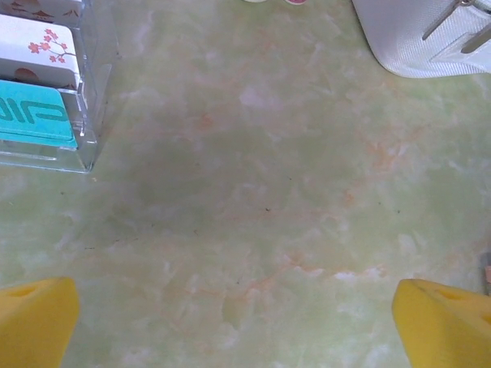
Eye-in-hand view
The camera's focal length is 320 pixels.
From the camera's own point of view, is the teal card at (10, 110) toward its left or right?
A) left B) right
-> A)
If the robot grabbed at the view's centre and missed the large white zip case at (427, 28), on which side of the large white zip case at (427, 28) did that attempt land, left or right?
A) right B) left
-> B)
